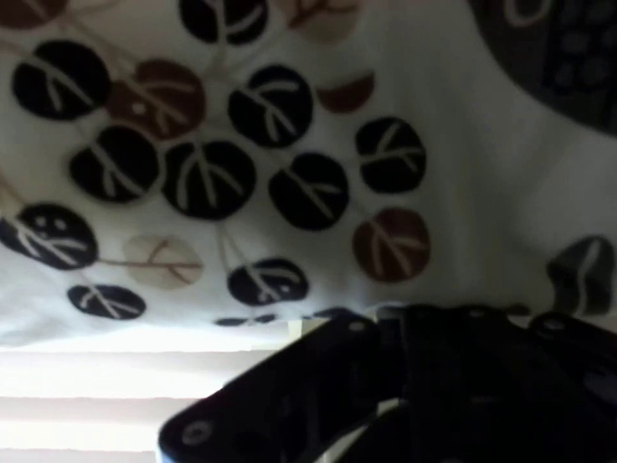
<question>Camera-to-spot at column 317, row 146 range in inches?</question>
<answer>around 4.6 inches</answer>
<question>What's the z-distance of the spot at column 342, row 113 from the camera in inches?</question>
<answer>around 4.5 inches</answer>
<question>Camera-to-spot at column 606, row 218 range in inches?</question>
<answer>around 4.7 inches</answer>
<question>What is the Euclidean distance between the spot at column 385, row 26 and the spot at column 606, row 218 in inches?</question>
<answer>around 3.0 inches</answer>
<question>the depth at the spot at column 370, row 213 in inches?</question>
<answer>around 4.7 inches</answer>
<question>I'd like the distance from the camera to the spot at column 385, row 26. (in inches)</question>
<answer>around 4.4 inches</answer>
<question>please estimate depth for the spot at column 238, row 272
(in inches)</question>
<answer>around 4.8 inches</answer>
